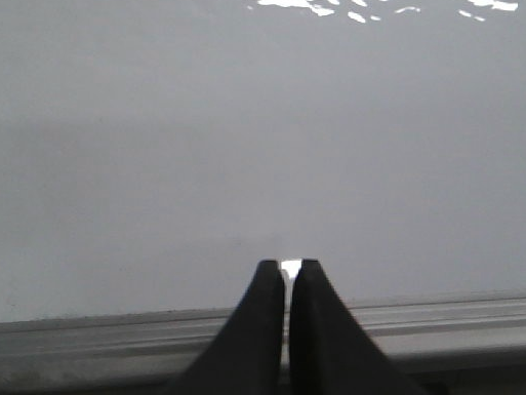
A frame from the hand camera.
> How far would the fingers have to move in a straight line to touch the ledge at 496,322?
~7.5 cm
